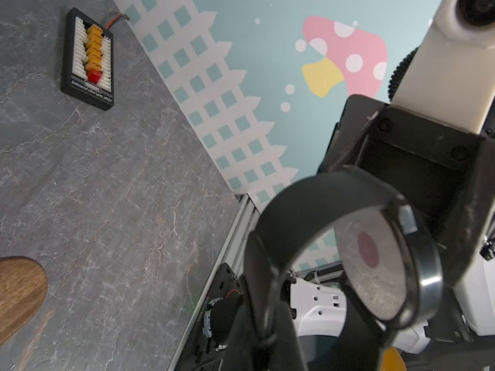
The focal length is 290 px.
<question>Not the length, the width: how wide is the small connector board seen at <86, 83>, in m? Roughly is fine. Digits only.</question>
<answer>0.07</answer>
